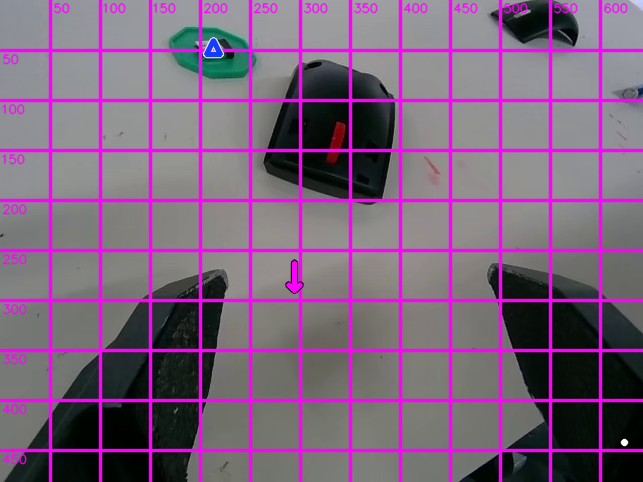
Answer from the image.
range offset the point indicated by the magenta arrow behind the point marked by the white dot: 9 centimeters
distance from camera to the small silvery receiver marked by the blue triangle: 21 centimeters
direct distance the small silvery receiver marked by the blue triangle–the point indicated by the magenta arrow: 15 centimeters
